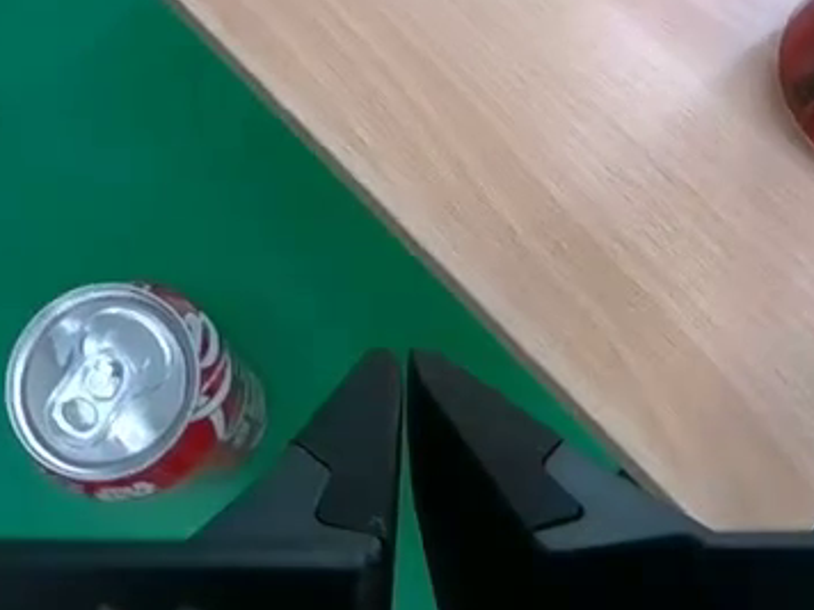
Estimate the red Coca-Cola can located at [133, 398]'s real width, not how big it looks in the image.
(1) 1.4 inches (2) 0.4 inches (3) 0.8 inches (4) 2.5 inches
(4)
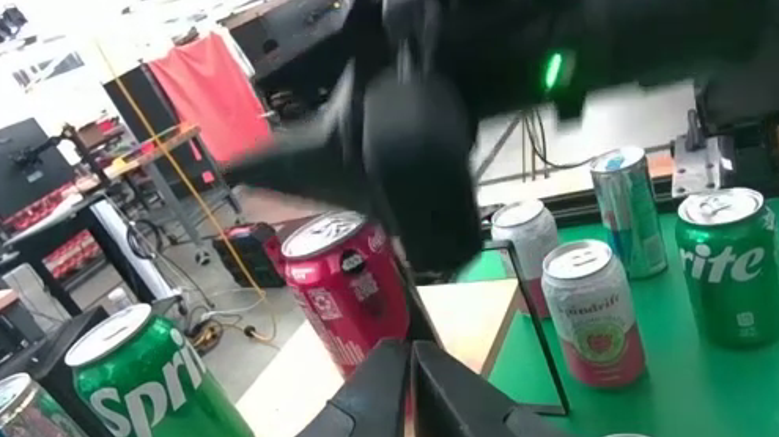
Estimate the white can located at [584, 282]'s real width, not how big it looks in the image.
(1) 2.4 inches (2) 4.9 inches
(1)
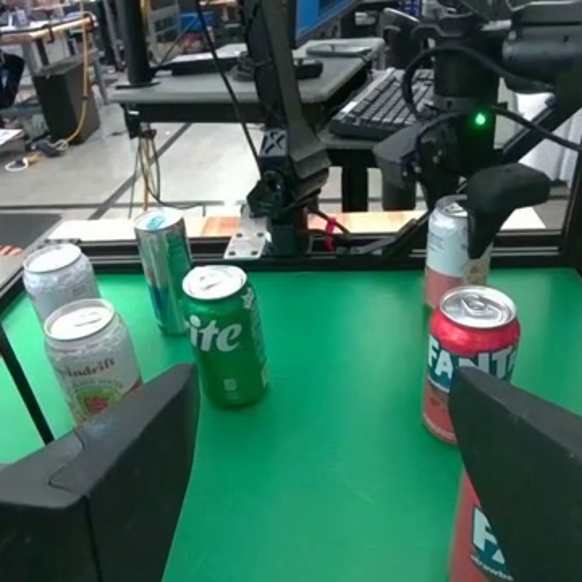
Estimate the green Sprite can located at [220, 306]'s real width, not how big it looks in the image.
(1) 2.4 inches (2) 1.7 inches
(1)
